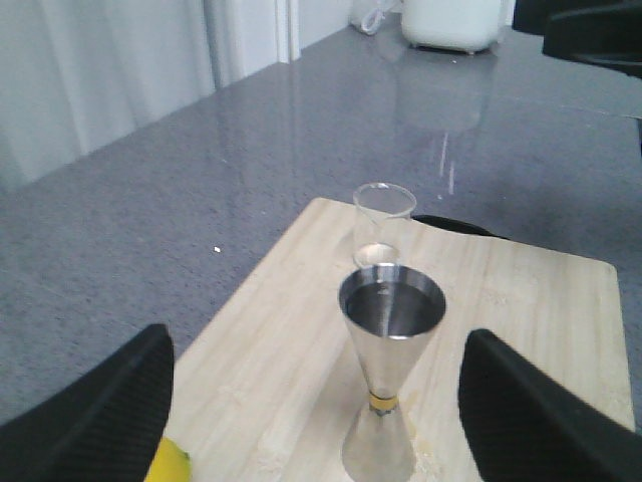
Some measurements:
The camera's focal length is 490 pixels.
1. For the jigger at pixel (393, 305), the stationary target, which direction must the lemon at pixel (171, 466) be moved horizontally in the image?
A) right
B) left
A
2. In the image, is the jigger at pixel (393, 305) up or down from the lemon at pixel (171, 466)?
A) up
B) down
A
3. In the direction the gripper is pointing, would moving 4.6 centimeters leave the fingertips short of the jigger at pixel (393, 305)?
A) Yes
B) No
A
